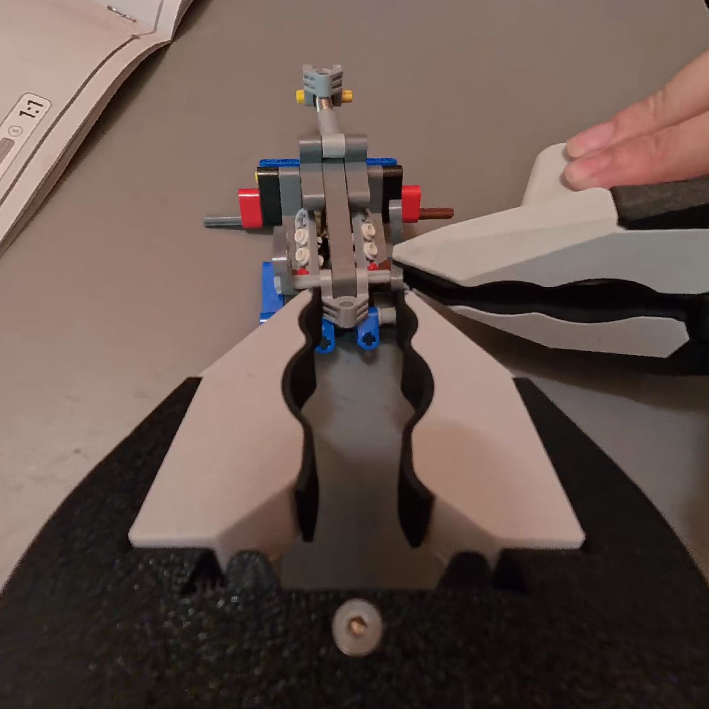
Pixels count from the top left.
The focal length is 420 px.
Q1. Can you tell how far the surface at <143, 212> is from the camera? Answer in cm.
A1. 16.3 cm

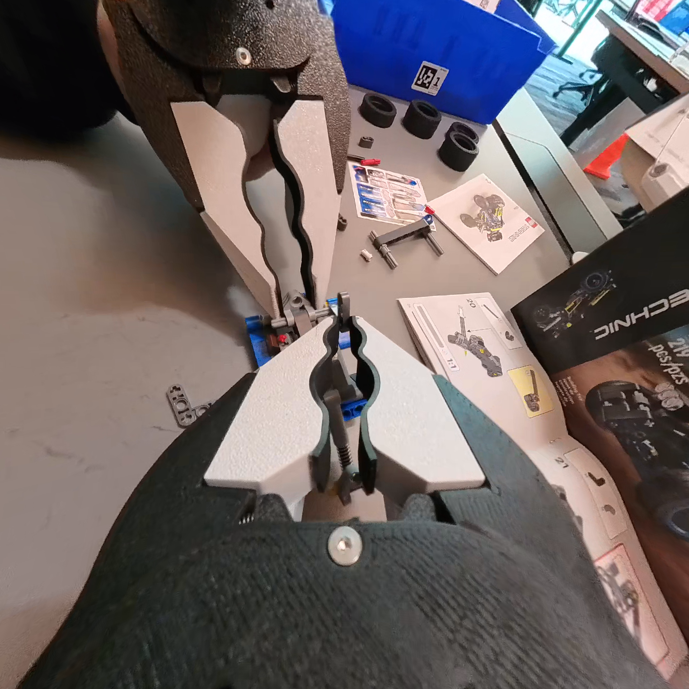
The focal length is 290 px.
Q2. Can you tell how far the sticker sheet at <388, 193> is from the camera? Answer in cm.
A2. 29.3 cm

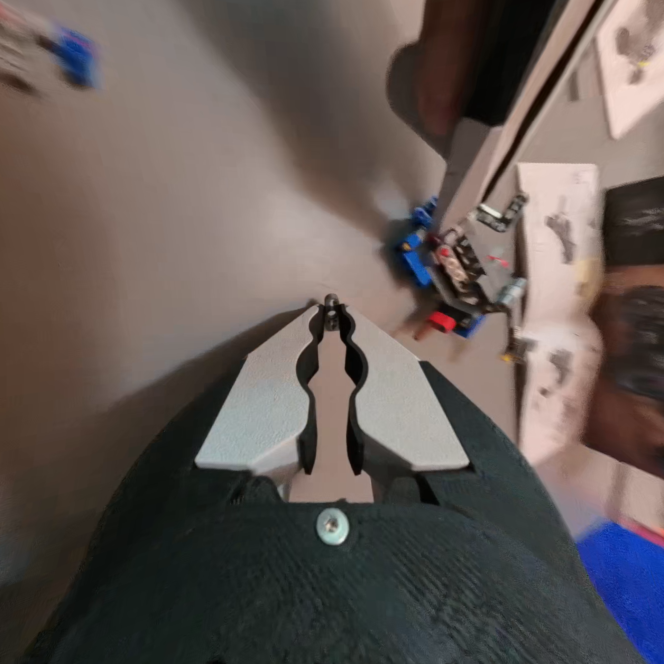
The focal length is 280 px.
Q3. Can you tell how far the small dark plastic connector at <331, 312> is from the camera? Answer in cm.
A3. 14.7 cm

